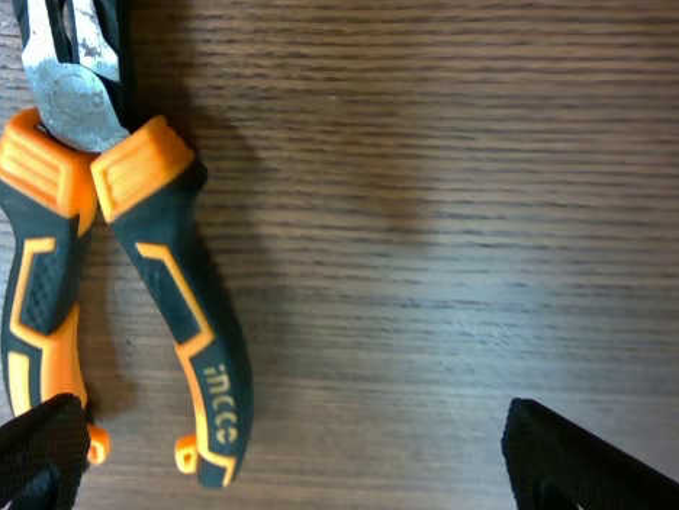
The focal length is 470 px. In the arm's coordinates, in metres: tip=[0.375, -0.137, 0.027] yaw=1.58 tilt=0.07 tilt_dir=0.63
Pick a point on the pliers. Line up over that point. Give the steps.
Pliers: at (76, 159)
Going straight down, the gripper lands at: (291, 309)
Offset right in the picture ≈ -0.044 m
Offset up in the picture ≈ 0.046 m
Picture right, in the arm's axes = (cos(yaw), sin(yaw)) = (cos(1.58), sin(1.58)) = (-0.009, 1.000)
Picture up, in the arm's axes = (-sin(yaw), cos(yaw)) = (-1.000, -0.009)
Move = offset right × picture right + offset up × picture up = -0.044 × (-0.009, 1.000) + 0.046 × (-1.000, -0.009) = (-0.046, -0.044) m
New position = tip + move = (0.375, -0.137) + (-0.046, -0.044) = (0.329, -0.181) m
Distance to move = √((-0.046)² + (-0.044)²) = 0.064 m
Lined up already (within 0.02 m)? 0.064 ≥ 0.02, so no
